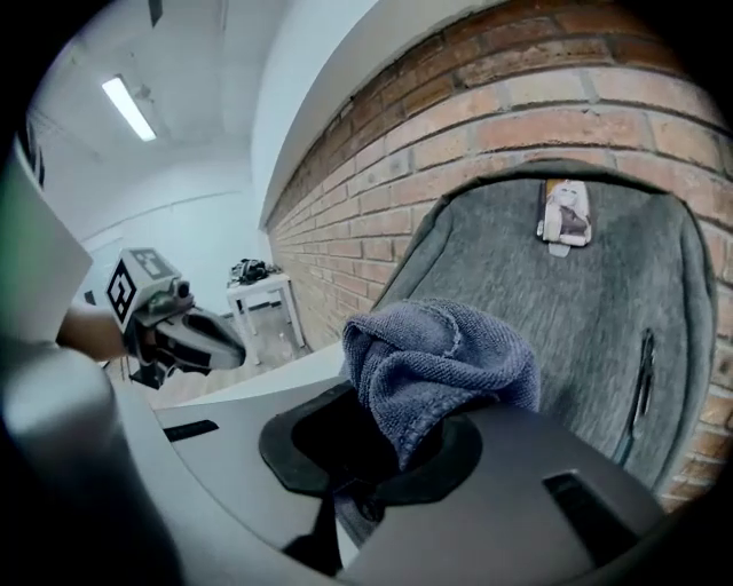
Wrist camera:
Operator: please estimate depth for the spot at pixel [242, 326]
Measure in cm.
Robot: That's 131.9 cm.
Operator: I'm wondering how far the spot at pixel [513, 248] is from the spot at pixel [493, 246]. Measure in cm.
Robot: ~1.8 cm
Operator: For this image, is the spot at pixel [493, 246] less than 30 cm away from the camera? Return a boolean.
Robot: true
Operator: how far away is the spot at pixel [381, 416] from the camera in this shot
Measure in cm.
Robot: Depth: 7.4 cm.
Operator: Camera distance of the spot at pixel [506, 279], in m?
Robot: Approximately 0.108 m.
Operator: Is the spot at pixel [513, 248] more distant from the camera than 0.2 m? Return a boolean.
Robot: false
